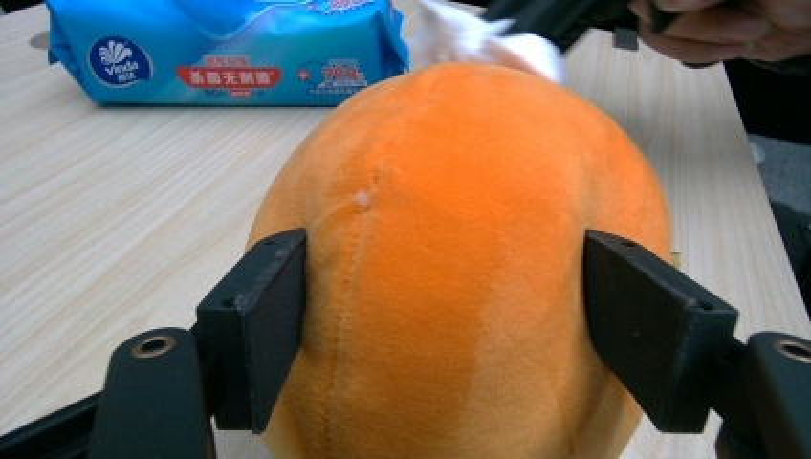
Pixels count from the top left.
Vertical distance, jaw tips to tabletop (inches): 2.4
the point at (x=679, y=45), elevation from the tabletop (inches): 2.9
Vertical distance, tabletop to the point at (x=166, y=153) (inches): 0.0
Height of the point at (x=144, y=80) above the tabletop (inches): 0.9
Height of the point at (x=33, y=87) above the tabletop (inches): 0.0
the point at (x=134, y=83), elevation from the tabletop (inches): 0.8
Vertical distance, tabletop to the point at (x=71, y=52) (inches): 1.4
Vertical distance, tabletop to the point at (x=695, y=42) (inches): 3.0
